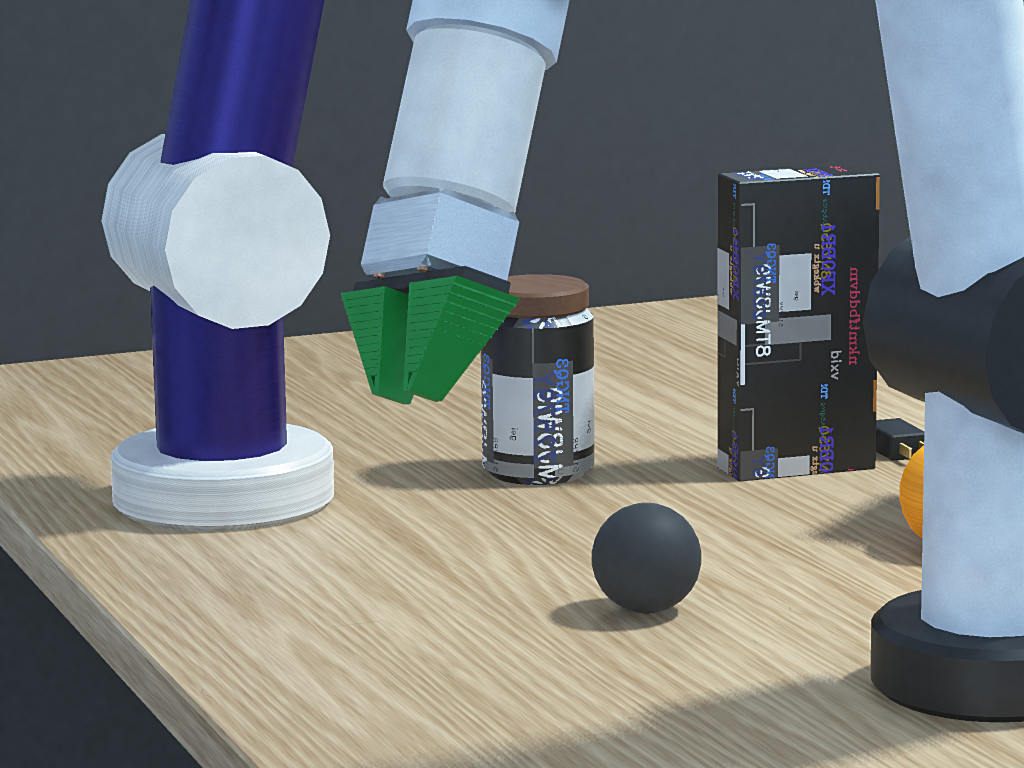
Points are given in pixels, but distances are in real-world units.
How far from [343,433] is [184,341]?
0.778ft

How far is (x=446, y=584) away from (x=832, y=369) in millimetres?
324

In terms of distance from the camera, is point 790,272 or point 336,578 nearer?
point 336,578

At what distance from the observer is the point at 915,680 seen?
1.427m

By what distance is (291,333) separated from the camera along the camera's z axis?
226.0cm

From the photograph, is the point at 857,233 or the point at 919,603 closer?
the point at 919,603

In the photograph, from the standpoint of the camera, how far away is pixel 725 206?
5.992 feet

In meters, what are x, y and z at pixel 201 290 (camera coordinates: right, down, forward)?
(-0.173, -0.052, 1.721)

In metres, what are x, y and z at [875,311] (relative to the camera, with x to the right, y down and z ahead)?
(0.170, -0.034, 1.440)

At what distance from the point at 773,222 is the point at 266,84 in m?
0.312

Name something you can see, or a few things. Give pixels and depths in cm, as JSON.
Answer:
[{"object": "box", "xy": [796, 321], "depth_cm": 183.0}, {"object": "ball", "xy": [646, 557], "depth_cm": 155.9}]

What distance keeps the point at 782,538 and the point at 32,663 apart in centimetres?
72.6

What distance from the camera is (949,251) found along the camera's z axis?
1390 millimetres

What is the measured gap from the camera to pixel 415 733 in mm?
1415

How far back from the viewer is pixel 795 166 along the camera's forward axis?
2.390 meters

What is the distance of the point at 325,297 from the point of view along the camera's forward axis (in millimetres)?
2264

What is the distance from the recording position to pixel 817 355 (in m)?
1.839
